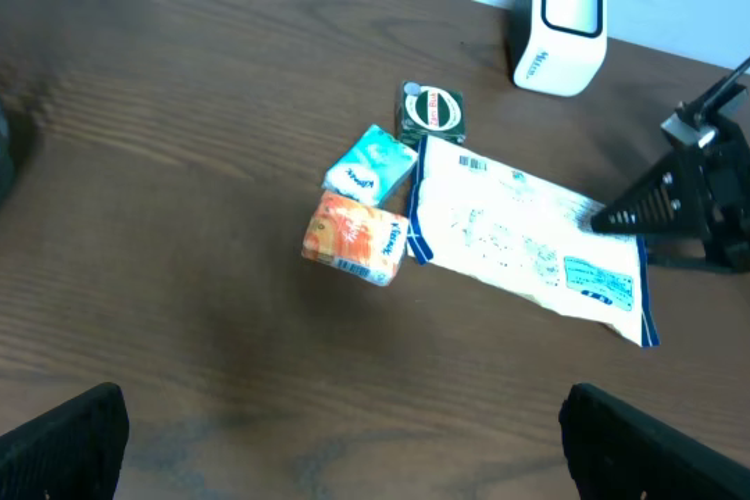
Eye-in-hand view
Q: Euclidean distance, fingertips → the light-blue packet in inches? Roughly is fine.
A: approximately 12 in
Q: I'd like the distance from the camera to the small barcode @ (345, 265). Give it in inches. Roughly is fine.
A: approximately 14 in
Q: Sighting down the gripper, is the small barcode @ (345, 265) within 1 in of that line?
A: no
